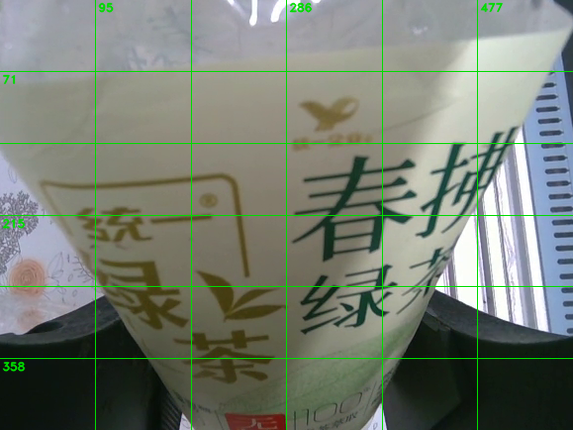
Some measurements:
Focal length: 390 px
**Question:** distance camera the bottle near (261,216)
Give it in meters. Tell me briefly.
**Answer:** Somewhere near 0.050 m.

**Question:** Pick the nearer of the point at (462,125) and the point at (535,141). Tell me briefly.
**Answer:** The point at (462,125), I think.

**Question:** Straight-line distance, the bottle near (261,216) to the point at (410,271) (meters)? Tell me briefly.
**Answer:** Looks like 0.027 m.

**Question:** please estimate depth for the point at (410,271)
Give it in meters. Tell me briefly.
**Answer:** It's 0.062 m away.

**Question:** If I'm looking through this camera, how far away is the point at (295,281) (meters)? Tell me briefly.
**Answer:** 0.058 m, roughly.

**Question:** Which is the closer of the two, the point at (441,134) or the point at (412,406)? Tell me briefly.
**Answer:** Looks like the point at (441,134).

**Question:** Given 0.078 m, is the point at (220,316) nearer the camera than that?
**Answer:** yes

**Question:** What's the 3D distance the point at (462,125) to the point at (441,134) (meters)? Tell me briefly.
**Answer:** Looks like 0.003 m.

